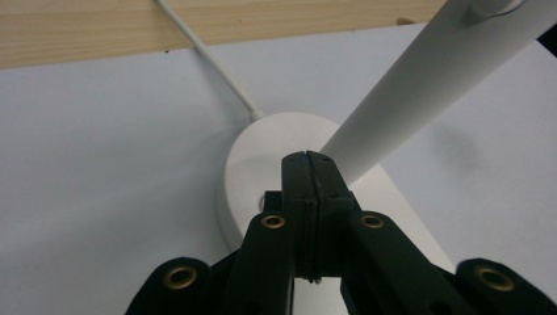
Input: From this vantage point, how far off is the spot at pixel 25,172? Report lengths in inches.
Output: 5.5 inches
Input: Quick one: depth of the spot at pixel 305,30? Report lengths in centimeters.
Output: 31.4 centimeters
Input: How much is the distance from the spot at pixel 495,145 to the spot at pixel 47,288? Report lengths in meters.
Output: 0.364 meters
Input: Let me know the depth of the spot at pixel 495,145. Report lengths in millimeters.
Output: 285 millimeters
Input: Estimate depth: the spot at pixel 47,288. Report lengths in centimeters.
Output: 12.2 centimeters
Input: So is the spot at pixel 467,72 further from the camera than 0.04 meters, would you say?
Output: yes
